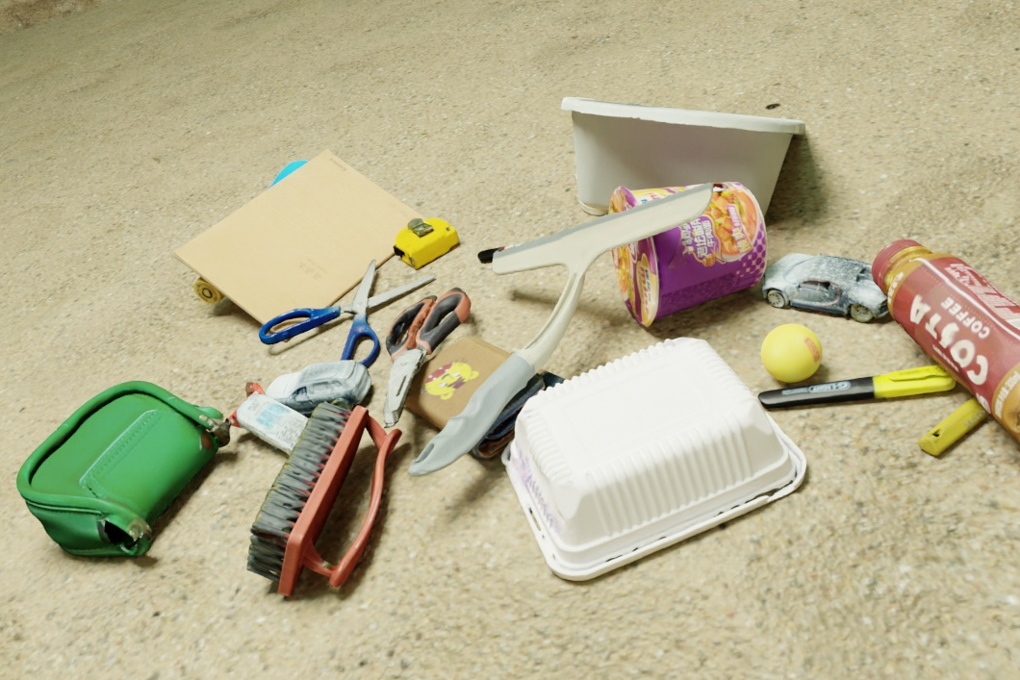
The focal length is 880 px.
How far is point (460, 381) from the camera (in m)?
0.652
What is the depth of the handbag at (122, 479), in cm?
66.6
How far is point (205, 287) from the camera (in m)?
0.908
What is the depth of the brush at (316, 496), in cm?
60.3
